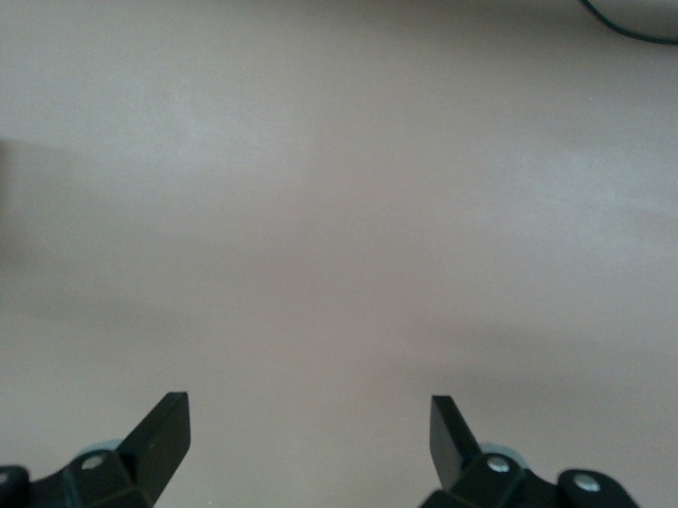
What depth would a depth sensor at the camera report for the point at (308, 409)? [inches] 24.0 inches
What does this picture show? Two black gripper fingers with silver screws are in front of a plain, pale surface, with part of a dark cable in the top right corner.
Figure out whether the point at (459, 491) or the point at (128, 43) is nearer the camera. the point at (459, 491)
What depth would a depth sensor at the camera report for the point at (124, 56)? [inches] 22.2 inches
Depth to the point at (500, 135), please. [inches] 22.1 inches
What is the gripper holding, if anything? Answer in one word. Nothing
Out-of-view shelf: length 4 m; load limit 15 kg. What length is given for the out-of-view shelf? 4 m
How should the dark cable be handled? Move it gently, without pulling hard or bending it sharply.
